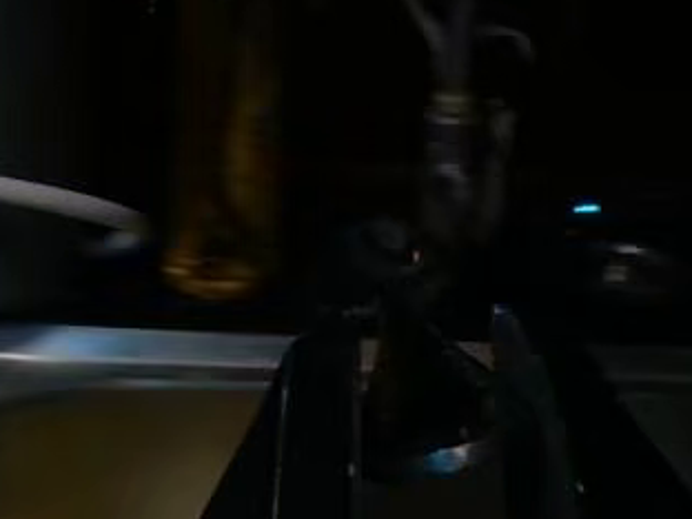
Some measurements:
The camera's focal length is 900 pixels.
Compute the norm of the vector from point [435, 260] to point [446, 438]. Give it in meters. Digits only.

0.388

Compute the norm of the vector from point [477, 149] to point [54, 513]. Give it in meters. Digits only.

0.267

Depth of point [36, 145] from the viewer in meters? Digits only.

0.411

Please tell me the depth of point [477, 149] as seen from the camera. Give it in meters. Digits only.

0.453

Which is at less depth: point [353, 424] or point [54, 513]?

point [353, 424]

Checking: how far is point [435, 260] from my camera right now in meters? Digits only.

0.481

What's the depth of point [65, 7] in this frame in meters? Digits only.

0.402

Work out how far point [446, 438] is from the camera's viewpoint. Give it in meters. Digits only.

0.095

